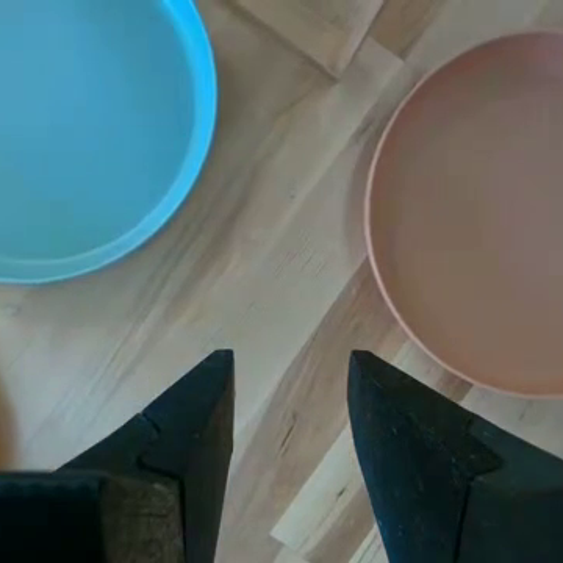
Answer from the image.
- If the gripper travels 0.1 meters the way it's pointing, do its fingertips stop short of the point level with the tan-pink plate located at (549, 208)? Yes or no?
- Yes
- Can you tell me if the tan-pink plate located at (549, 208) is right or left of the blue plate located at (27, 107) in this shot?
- Right
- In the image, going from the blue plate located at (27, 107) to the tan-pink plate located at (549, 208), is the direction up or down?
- Down
